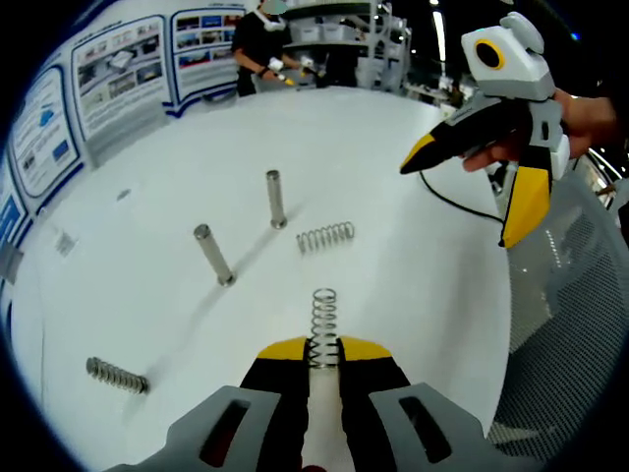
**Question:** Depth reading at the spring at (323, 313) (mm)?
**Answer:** 146

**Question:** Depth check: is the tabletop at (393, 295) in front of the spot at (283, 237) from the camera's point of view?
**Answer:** yep

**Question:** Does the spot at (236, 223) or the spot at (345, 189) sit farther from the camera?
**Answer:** spot at (345, 189)

